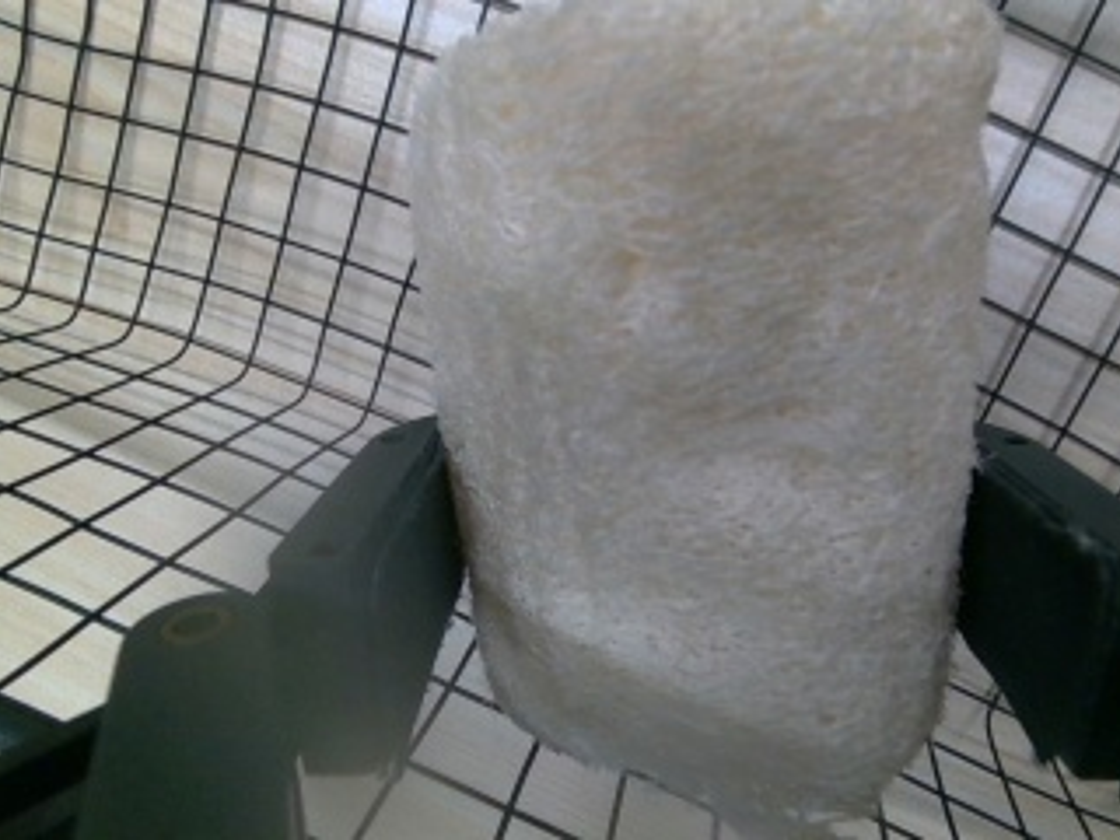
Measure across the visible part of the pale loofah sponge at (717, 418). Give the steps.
True span ≈ 5.3 cm
Edge pixels: (442, 418), (971, 418)
Span in pixels = 971 − 442 = 529 px
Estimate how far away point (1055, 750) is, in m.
0.074
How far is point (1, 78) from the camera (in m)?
0.150
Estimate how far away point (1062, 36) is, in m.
0.114
